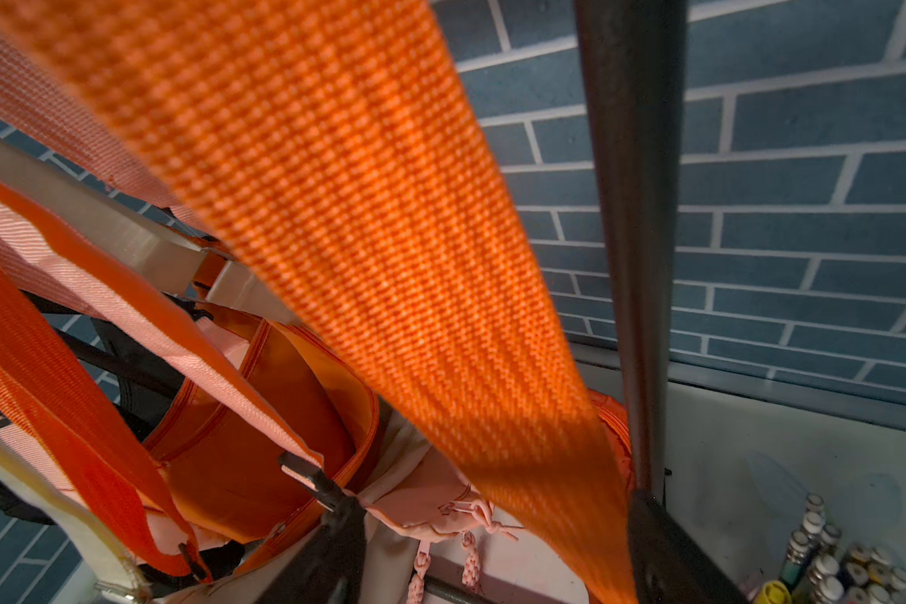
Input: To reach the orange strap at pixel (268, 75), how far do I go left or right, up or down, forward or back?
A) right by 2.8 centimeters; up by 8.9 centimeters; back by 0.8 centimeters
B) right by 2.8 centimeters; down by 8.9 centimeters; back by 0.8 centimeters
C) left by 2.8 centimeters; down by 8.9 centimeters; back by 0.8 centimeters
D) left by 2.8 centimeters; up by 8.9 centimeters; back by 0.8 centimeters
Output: D)
